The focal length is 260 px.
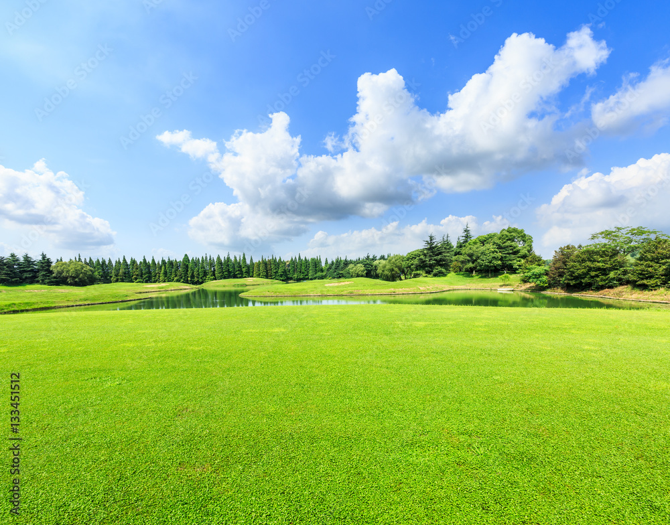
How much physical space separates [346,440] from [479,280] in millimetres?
67739

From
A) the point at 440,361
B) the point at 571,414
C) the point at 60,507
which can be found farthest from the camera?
the point at 440,361

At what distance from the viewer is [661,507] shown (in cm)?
277

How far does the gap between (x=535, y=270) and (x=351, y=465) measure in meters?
60.8

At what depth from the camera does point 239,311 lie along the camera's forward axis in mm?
15789

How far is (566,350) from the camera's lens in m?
7.50

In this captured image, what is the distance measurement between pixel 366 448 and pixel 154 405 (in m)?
3.81

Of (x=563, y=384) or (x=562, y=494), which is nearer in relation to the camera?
(x=562, y=494)

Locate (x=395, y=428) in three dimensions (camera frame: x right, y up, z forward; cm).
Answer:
(93, -254, 404)

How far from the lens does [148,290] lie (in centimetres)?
6619

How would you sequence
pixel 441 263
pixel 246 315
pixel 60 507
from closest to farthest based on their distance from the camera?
pixel 60 507, pixel 246 315, pixel 441 263

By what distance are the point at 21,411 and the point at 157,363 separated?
2.31 m

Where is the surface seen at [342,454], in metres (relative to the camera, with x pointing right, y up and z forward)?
(0.09, -2.54, 3.50)

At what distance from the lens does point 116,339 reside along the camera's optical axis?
9008 millimetres

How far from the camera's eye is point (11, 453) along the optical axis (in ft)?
11.9

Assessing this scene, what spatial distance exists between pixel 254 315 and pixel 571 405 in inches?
504

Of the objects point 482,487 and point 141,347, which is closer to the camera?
point 482,487

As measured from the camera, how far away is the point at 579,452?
3.51 metres

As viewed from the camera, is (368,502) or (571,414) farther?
(571,414)

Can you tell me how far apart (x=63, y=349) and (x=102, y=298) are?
1811 inches

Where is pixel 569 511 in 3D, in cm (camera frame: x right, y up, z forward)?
(240, -256, 271)

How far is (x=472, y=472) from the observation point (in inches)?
126

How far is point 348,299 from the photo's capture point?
41.0m
